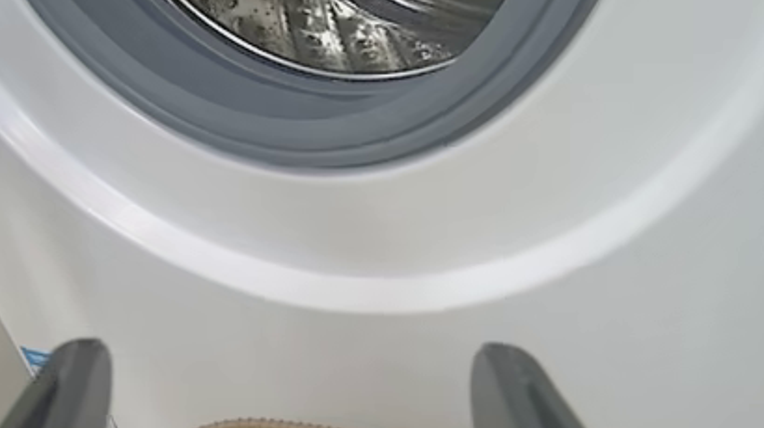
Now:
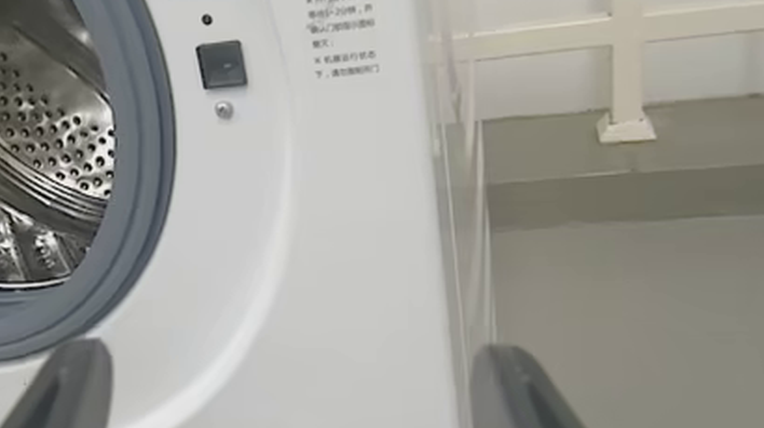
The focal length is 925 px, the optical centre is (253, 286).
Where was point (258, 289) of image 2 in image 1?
[738, 85]
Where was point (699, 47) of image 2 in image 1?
out of view
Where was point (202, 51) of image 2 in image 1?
out of view
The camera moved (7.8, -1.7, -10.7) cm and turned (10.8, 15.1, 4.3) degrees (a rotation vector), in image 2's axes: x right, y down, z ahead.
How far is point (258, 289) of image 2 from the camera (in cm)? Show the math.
In image 1: (738, 85)
Lens distortion: small
With the camera's turn undone = (738, 85) rotated by (-10.8, -15.1, -4.3) degrees = (443, 250)
Shift in x = 443 - 258 = 185 px
Pixels from centre = 443 - 253 = 190 px
Depth = (focal length * move right - pixels from centre * move ahead) / shift = (925 * 7.8 - 190 * (-10.7)) / 185 = (7215 - (-2033)) / 185 = 9248 / 185 = 50.0 cm
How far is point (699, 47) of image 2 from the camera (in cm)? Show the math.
In image 1: out of view, so can't triangulate
Depth ≈ 131.3 cm
